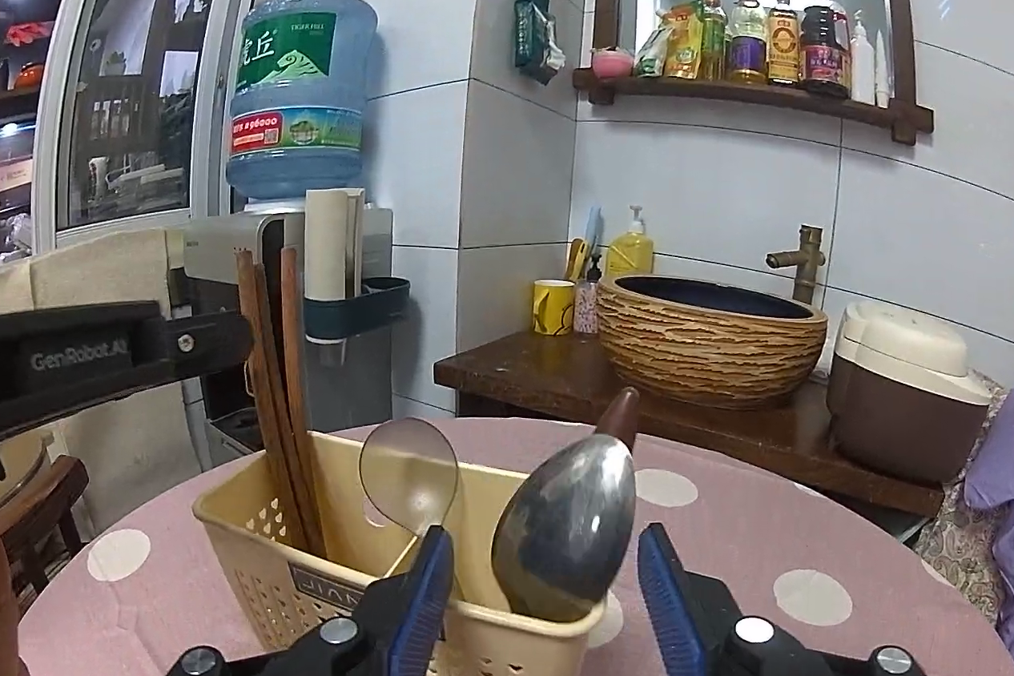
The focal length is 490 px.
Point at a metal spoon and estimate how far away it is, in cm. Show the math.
Pixel: (569, 528)
Edges: (522, 484), (633, 521)
Apparent size = √((633 - 522)² + (521 - 484)²) = 117 px
True size ≈ 3.2 cm
Distance = focal length · true size / apparent size = 490 · 3.2 / 117 = 13.4 cm
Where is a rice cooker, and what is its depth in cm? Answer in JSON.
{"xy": [905, 392], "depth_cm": 44.6}
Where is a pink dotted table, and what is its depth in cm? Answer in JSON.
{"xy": [785, 536], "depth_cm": 39.9}
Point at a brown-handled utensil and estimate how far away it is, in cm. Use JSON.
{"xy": [621, 412], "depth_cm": 15.6}
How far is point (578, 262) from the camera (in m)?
1.03
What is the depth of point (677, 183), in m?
0.94
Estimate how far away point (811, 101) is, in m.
0.69
